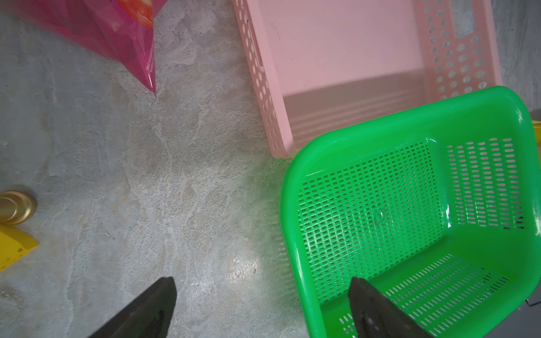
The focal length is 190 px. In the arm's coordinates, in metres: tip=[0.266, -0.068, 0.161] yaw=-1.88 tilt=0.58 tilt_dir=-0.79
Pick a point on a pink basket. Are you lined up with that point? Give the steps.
Pink basket: pixel (348, 62)
Where the gripper would land: (230, 222)
Offset right in the image ~ 0.174 m
Offset up in the image ~ 0.215 m
Image right, in the arm's axes = (cos(yaw), sin(yaw)) = (cos(-1.88), sin(-1.88)) = (-0.304, -0.953)
Image up, in the arm's axes = (-sin(yaw), cos(yaw)) = (0.953, -0.304)
Move = offset right * image right + offset up * image up = 0.174 * (-0.304, -0.953) + 0.215 * (0.953, -0.304) = (0.152, -0.231) m
New position = tip + move = (0.266, -0.068) + (0.152, -0.231) = (0.418, -0.299) m
Distance to move = sqrt(0.152**2 + (-0.231)**2) = 0.277 m
Lined up (within 0.02 m)? 0.277 >= 0.02, so no
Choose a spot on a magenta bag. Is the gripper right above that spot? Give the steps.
Magenta bag: pixel (110, 26)
Where the gripper would land: (230, 222)
Offset right in the image ~ -0.094 m
Offset up in the image ~ 0.150 m
Image right, in the arm's axes = (cos(yaw), sin(yaw)) = (cos(-1.88), sin(-1.88)) = (-0.304, -0.953)
Image up, in the arm's axes = (-sin(yaw), cos(yaw)) = (0.953, -0.304)
Move = offset right * image right + offset up * image up = -0.094 * (-0.304, -0.953) + 0.150 * (0.953, -0.304) = (0.172, 0.044) m
New position = tip + move = (0.266, -0.068) + (0.172, 0.044) = (0.438, -0.024) m
Distance to move = sqrt(0.172**2 + 0.044**2) = 0.178 m
Lined up (within 0.02 m)? 0.178 >= 0.02, so no
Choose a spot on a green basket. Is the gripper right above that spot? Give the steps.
Green basket: pixel (410, 208)
Where the gripper would land: (230, 222)
Offset right in the image ~ 0.293 m
Offset up in the image ~ 0.005 m
Image right, in the arm's axes = (cos(yaw), sin(yaw)) = (cos(-1.88), sin(-1.88)) = (-0.304, -0.953)
Image up, in the arm's axes = (-sin(yaw), cos(yaw)) = (0.953, -0.304)
Move = offset right * image right + offset up * image up = 0.293 * (-0.304, -0.953) + 0.005 * (0.953, -0.304) = (-0.084, -0.281) m
New position = tip + move = (0.266, -0.068) + (-0.084, -0.281) = (0.182, -0.349) m
Distance to move = sqrt((-0.084)**2 + (-0.281)**2) = 0.293 m
Lined up (within 0.02 m)? 0.293 >= 0.02, so no
